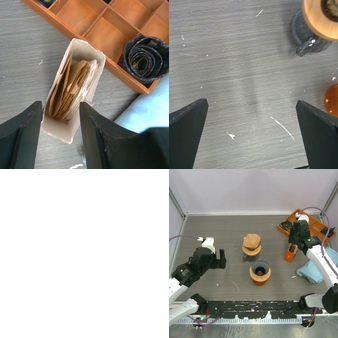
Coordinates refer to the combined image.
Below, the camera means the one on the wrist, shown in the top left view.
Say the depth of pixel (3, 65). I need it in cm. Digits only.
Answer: 31.9
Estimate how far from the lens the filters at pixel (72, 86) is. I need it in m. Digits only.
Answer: 0.237
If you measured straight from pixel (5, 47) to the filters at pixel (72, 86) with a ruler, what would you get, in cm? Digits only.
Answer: 19.8
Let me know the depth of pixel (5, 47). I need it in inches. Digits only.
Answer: 12.6
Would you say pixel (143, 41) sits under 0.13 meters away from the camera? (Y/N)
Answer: N
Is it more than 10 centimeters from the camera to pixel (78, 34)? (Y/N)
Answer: Y
